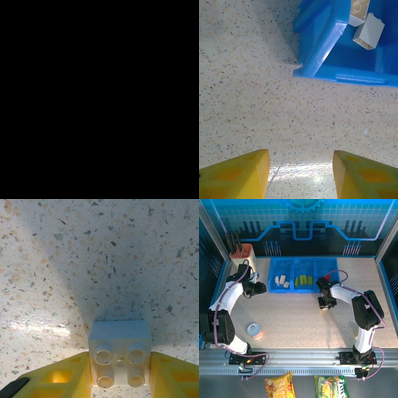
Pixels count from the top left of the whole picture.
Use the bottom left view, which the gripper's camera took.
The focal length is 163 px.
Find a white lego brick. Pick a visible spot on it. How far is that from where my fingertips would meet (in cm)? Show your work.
Where the fingertips would meet: at (120, 360), depth ≈ 9.3 cm
White lego brick: at (120, 338), depth ≈ 8.1 cm
Ahead = object depth - fingertip depth = 8.1 - 9.3 = -1.2 cm
Right of the fingertips ≈ 0.0 cm
Down from the fingertips ≈ -1.6 cm
Distance = √(ahead² + right² + down²) = √((-1.2)² + 0.0² + (-1.6)²) = 2.0 cm
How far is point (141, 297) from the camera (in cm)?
9.2
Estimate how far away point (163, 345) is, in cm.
10.4
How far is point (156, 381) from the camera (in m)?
0.073
